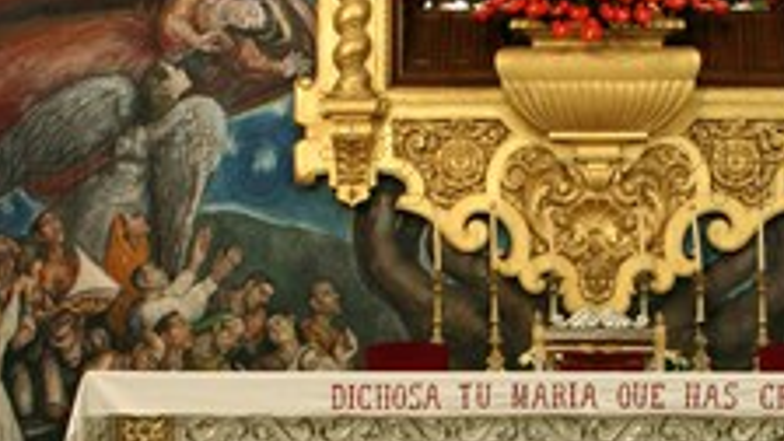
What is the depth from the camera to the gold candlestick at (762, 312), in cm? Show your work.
Edges: (762, 270), (762, 352)
Real size across the line of sight ≈ 34.0 cm
Apparent size = 352 − 270 = 82 px
Focal length ≈ 3260 px
Depth = focal length × real size ÷ apparent size = 3260 × 34.0 ÷ 82 = 1351.7 cm
